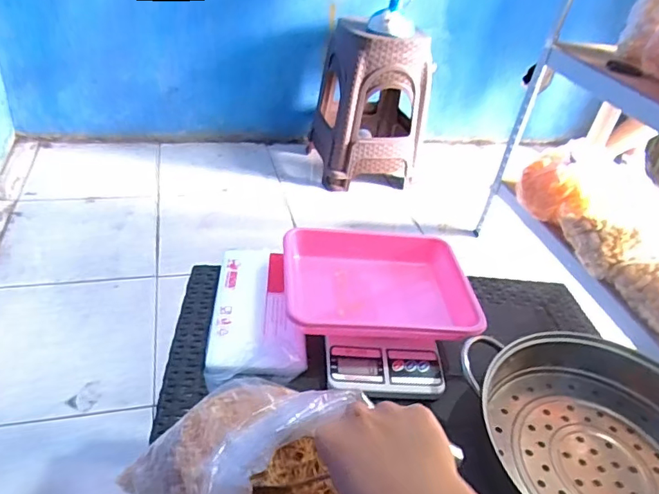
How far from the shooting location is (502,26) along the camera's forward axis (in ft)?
6.543

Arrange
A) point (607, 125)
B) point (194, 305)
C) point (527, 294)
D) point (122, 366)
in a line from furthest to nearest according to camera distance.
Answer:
point (607, 125) > point (122, 366) > point (527, 294) > point (194, 305)

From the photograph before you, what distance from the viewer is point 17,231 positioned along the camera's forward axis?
55.76 inches

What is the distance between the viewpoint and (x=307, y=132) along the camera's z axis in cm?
207.8

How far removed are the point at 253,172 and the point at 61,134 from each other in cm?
70.8

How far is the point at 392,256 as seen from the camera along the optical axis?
68.2cm

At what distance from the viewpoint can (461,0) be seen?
1.927 m

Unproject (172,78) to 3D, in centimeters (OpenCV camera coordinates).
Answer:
(-55.7, -59.9, 184.5)

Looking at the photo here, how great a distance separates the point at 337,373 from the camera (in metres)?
0.553

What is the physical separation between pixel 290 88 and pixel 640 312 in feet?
4.690

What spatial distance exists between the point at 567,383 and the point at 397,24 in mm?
1357

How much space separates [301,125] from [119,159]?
698mm

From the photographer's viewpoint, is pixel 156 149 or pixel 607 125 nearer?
pixel 607 125

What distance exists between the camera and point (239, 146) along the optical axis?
206.1 cm

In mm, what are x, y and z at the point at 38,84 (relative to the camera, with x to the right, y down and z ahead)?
(-981, -549, 1752)

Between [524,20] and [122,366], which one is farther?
[524,20]

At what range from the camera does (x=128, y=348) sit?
3.632ft

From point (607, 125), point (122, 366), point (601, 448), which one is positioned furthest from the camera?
point (607, 125)

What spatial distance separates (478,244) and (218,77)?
3.662ft

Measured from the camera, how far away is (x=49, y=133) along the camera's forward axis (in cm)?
187.1

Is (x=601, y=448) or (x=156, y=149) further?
(x=156, y=149)

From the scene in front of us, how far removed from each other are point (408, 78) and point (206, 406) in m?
1.483

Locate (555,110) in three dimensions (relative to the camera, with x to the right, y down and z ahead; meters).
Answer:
(1.056, -0.638, 2.422)
